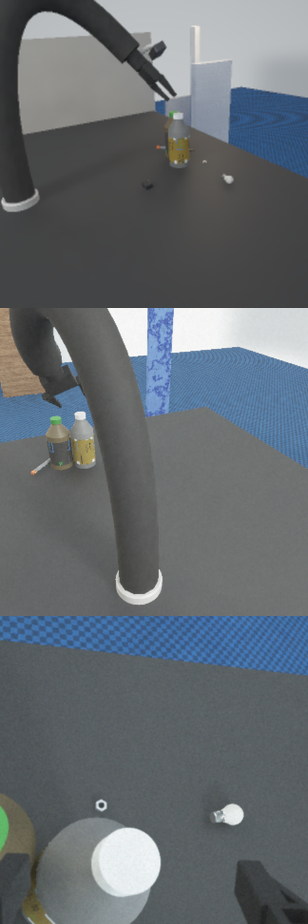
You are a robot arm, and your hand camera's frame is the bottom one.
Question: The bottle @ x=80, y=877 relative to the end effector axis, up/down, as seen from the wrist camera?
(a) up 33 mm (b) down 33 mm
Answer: b

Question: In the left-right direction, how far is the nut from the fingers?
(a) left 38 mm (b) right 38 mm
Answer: a

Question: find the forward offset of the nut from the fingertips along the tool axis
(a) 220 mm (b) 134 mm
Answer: a

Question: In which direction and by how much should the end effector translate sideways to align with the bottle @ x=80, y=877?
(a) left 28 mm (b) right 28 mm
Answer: a

